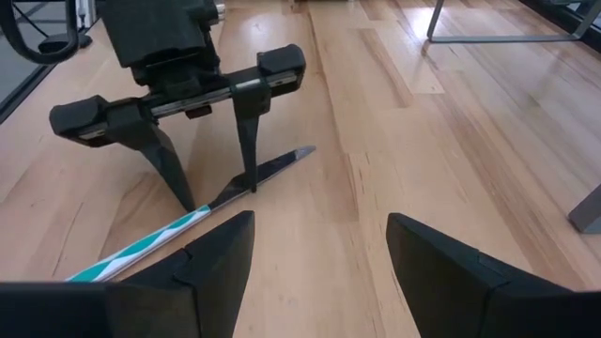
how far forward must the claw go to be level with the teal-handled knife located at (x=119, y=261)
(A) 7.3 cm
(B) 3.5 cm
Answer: A
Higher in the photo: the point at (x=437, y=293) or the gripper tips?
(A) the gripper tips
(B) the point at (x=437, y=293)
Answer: A
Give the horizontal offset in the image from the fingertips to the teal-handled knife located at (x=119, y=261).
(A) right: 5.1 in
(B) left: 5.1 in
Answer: B
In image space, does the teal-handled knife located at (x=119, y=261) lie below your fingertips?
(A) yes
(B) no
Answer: A
